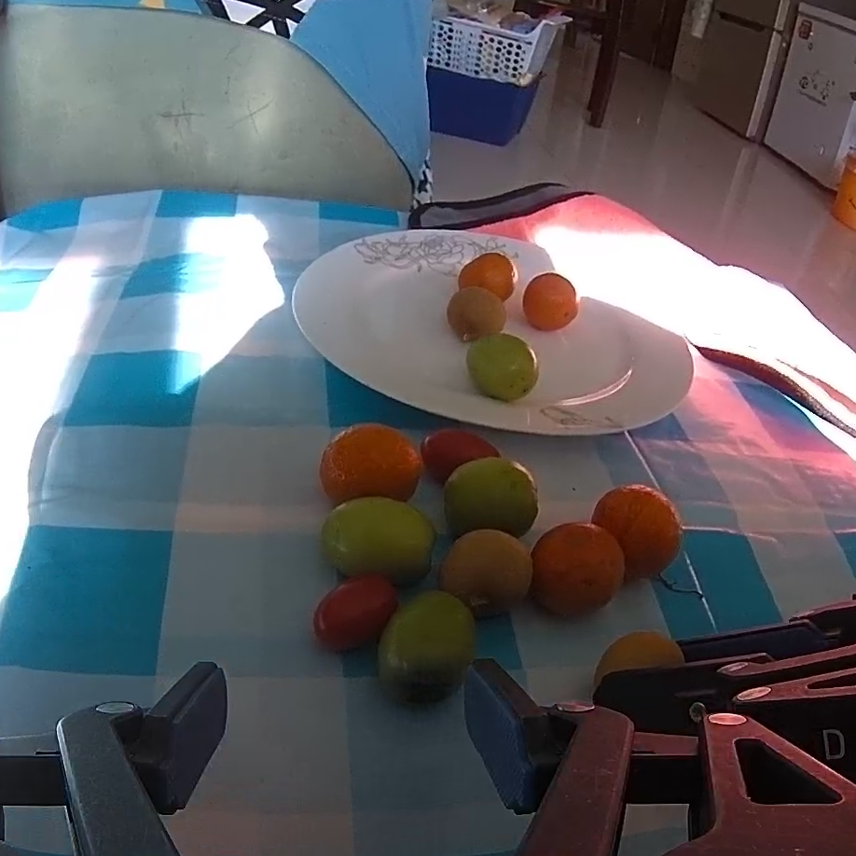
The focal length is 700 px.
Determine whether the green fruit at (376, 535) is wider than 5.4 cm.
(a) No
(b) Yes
a
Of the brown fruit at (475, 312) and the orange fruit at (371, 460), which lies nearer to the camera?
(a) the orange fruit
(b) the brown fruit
a
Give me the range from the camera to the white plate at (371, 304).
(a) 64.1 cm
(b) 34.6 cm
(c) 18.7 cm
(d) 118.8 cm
b
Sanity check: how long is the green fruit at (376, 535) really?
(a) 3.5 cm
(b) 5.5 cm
a
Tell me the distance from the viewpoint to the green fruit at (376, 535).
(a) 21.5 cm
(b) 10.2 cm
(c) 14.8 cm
a
